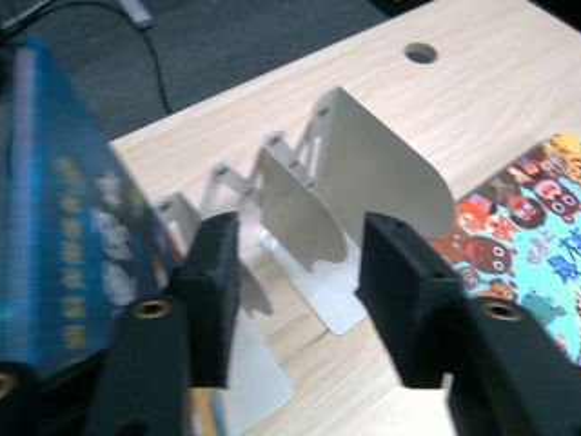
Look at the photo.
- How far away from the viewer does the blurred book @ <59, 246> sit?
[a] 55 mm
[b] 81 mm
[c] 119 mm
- c
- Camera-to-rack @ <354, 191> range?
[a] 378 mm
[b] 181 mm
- a
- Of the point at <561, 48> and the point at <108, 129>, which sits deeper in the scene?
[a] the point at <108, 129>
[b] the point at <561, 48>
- a
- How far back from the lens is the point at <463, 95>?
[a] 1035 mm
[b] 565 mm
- b
